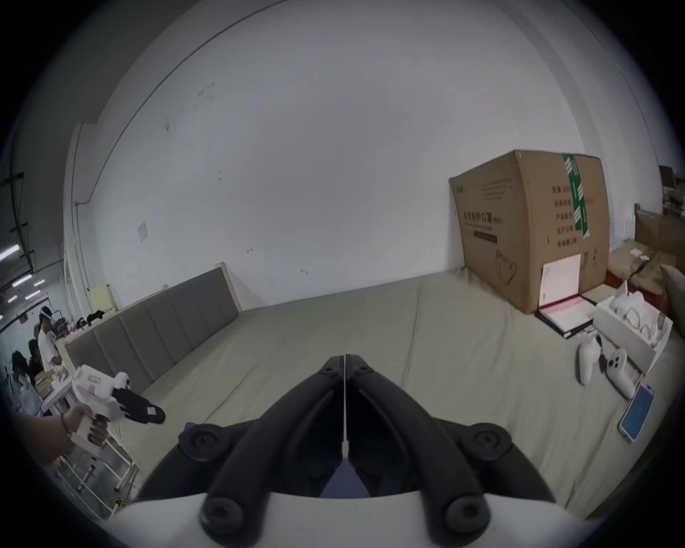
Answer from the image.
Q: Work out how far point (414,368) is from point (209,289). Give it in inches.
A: 47.7 inches.
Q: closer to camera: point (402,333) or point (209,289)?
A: Point (402,333).
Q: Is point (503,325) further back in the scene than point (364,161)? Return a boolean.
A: False
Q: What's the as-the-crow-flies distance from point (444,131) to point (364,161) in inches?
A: 19.5 inches.
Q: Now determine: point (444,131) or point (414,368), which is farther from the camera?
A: Point (444,131).
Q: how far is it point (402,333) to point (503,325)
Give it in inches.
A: 12.7 inches.
